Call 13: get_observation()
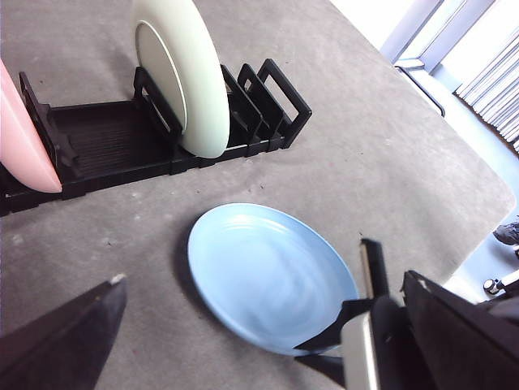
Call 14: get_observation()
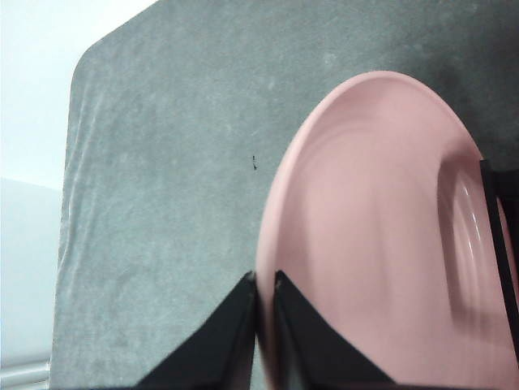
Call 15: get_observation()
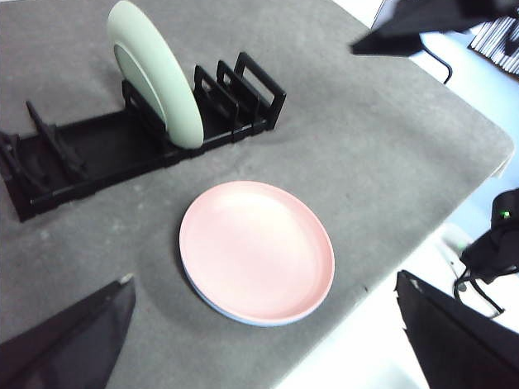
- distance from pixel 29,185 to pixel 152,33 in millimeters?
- 217mm
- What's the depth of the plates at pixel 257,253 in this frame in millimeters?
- 487mm
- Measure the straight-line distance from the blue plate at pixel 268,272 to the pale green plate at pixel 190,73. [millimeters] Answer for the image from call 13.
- 232mm
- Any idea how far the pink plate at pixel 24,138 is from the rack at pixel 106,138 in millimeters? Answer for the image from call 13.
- 197mm
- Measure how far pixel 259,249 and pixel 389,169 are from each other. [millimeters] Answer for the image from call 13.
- 359mm
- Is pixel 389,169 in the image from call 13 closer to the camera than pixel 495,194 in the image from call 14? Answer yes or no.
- No
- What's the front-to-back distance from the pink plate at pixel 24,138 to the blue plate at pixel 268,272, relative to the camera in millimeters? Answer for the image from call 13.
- 171mm
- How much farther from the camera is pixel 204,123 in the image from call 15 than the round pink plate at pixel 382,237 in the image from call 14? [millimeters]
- 414mm
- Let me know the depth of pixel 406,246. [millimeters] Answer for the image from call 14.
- 205mm
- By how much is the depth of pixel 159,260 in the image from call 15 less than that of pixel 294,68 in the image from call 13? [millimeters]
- 294mm
